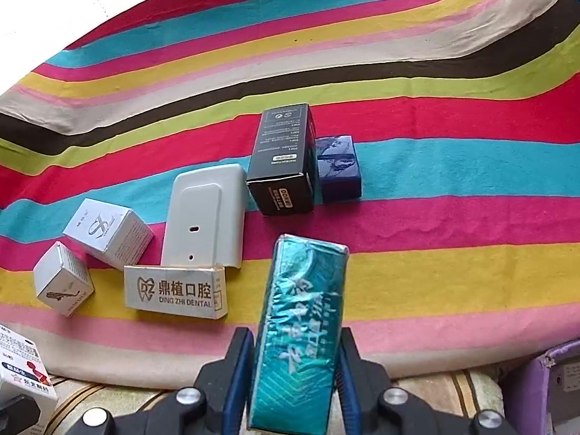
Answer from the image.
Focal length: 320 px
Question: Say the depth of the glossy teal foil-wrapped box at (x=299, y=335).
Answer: About 10.1 cm.

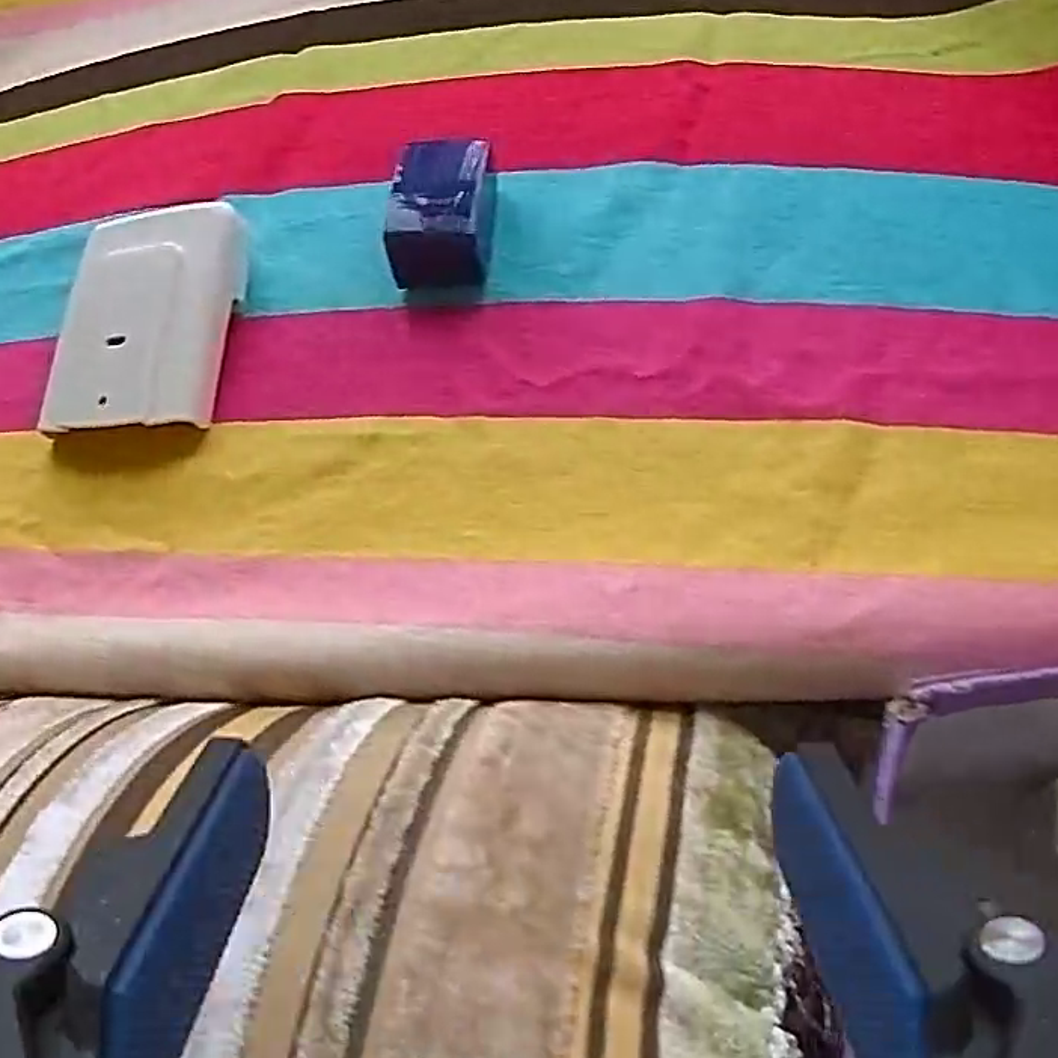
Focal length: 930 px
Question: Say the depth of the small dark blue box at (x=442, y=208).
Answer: About 26.1 cm.

